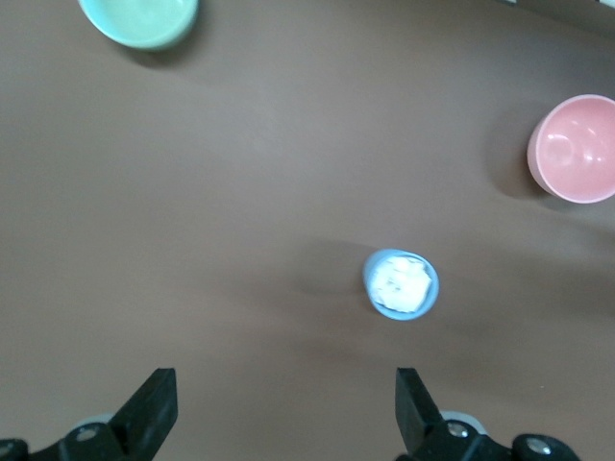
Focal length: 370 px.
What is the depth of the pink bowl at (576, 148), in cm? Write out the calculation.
True size ≈ 12.8 cm
Edge pixels: (570, 98), (570, 201)
Apparent size = 201 − 98 = 103 px
Distance from the camera = focal length × true size ÷ apparent size = 370 × 12.8 ÷ 103 = 46.0 cm
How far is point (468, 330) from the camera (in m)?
0.537
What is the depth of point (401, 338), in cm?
53.6
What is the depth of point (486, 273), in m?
0.530
